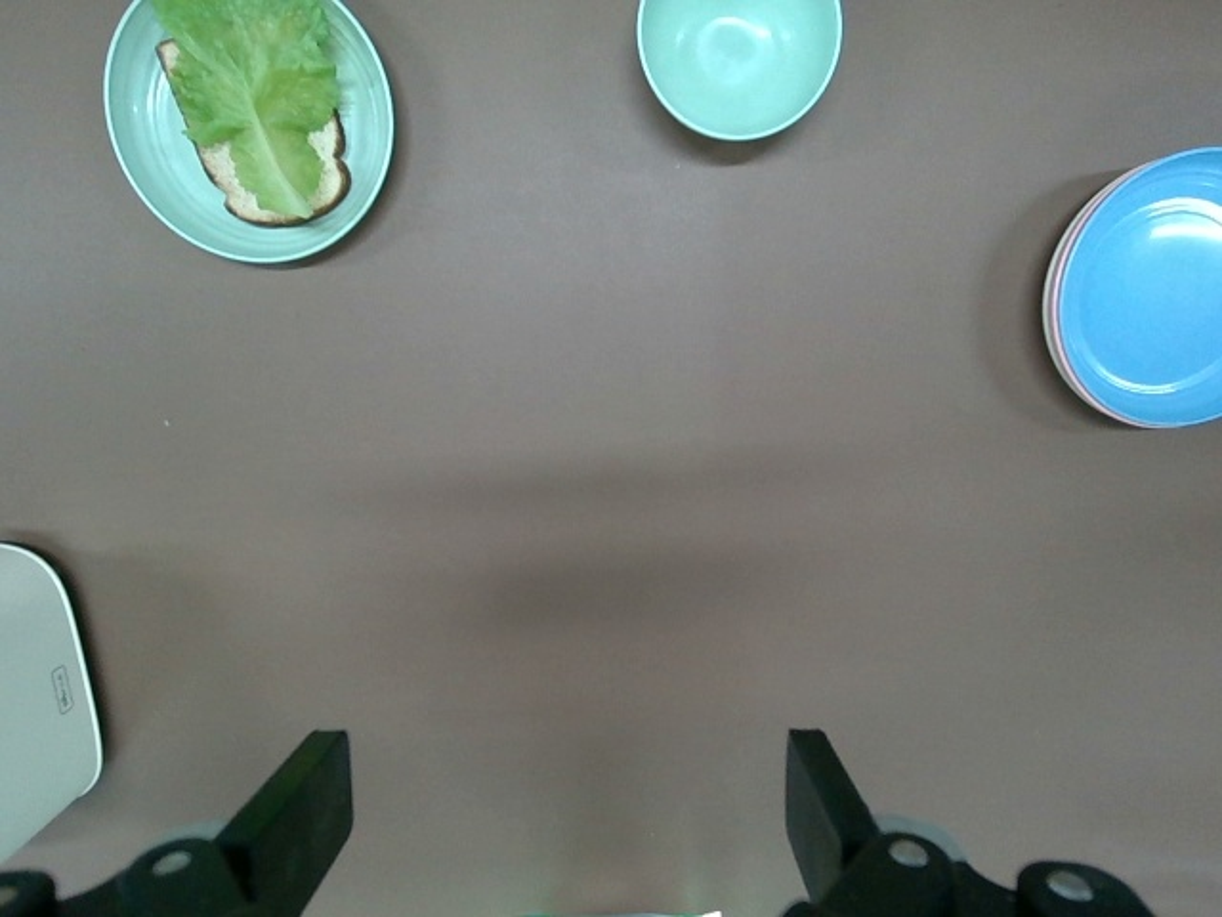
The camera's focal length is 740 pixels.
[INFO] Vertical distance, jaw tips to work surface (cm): 43
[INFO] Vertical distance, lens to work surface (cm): 58
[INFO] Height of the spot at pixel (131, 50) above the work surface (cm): 2
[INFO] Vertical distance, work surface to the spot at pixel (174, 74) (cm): 3
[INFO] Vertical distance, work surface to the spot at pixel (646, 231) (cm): 0
